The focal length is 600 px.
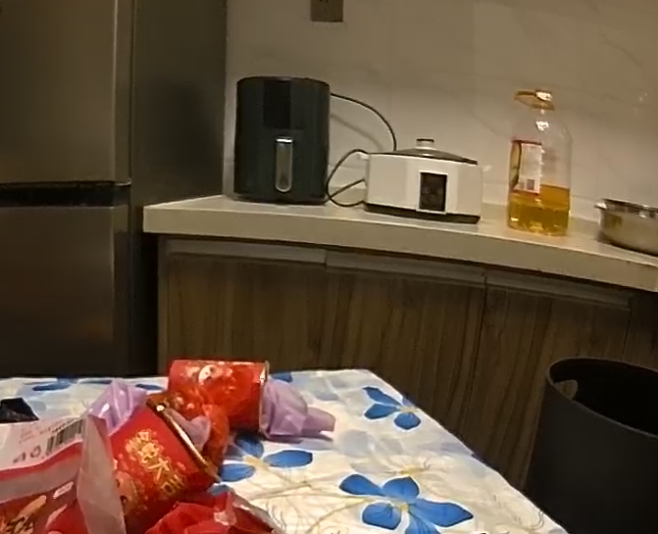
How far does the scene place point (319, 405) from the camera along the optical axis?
63.3cm

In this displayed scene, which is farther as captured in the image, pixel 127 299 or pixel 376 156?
pixel 376 156

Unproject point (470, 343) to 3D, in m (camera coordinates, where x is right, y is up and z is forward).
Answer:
(0.261, -0.131, 1.069)

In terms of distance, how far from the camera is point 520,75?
59.69 inches

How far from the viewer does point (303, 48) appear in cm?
155.3

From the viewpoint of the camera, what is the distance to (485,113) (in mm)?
1537

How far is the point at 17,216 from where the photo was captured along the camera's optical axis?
3.181 ft

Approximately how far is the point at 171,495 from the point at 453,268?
0.842 meters

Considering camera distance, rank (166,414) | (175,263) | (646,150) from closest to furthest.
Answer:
(166,414), (175,263), (646,150)

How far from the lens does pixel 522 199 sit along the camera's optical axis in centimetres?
135.1

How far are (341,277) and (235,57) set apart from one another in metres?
0.817

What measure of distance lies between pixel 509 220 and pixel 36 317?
1062 mm

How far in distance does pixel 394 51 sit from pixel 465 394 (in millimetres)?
932

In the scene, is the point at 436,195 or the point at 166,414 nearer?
the point at 166,414

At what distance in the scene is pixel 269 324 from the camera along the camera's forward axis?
1.099 metres

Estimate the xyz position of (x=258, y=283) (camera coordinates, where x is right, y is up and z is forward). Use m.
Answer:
(-0.129, -0.030, 1.090)

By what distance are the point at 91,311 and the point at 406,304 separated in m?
0.561

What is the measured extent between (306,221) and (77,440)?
815 mm

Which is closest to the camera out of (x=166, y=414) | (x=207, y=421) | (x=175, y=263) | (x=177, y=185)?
(x=166, y=414)

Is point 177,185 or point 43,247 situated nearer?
point 43,247

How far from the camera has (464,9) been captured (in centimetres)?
150.5

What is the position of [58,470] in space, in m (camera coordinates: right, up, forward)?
(-0.127, -0.095, 0.249)

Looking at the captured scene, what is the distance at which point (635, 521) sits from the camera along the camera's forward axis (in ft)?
1.396
